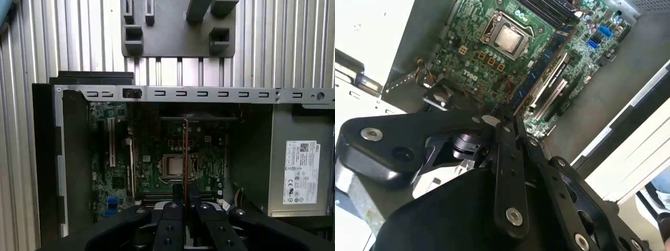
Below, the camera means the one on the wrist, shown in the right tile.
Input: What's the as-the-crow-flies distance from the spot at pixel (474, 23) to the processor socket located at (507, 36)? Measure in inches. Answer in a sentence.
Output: The distance separating the spot at pixel (474, 23) and the processor socket located at (507, 36) is roughly 2.2 inches.
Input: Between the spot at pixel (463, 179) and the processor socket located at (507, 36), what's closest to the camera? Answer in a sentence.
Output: Between the spot at pixel (463, 179) and the processor socket located at (507, 36), the one more in the foreground is the spot at pixel (463, 179).
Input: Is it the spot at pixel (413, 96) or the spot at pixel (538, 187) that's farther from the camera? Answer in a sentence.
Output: Of the spot at pixel (413, 96) and the spot at pixel (538, 187), the more remote from the camera is the spot at pixel (413, 96).
